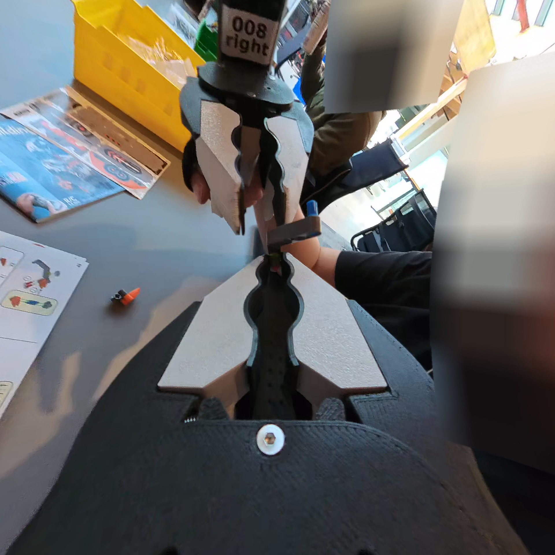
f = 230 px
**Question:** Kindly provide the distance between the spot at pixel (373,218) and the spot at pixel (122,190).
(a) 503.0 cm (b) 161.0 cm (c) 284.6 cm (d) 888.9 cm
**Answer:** (a)

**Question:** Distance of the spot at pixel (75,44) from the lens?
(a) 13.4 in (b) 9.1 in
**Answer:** (a)

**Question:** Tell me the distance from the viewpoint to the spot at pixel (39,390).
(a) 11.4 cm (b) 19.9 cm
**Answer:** (b)

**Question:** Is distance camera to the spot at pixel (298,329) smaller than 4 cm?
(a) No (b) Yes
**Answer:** (a)

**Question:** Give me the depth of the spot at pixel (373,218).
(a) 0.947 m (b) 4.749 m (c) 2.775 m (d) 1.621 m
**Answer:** (b)

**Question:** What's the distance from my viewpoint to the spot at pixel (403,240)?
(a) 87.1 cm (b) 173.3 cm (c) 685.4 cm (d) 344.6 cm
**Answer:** (b)

